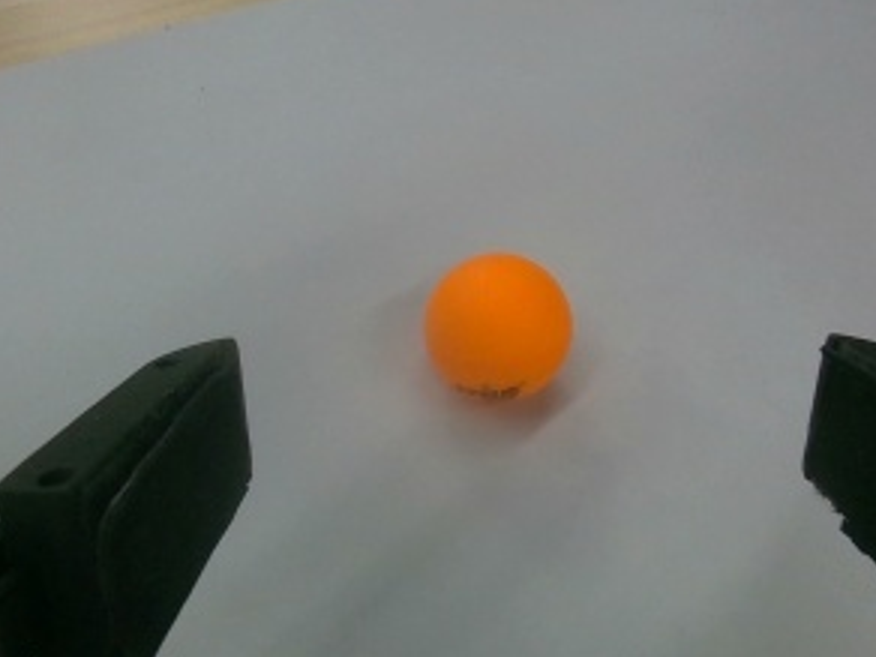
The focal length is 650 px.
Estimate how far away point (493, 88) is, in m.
0.278
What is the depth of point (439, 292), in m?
0.170
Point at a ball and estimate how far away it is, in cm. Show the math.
Position in the image: (502, 328)
Endpoints: (427, 325), (571, 325)
Size in pixels = 571 - 427 = 144 px
Actual size ≈ 3.7 cm
Depth = focal length · actual size / size in pixels = 650 · 3.7 / 144 = 16.7 cm
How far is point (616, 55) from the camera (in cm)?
30.4
